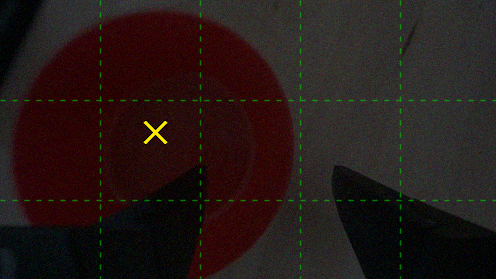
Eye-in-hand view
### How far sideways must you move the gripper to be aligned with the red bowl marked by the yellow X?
Left by 75 mm.

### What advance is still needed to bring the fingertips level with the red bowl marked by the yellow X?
68 mm.

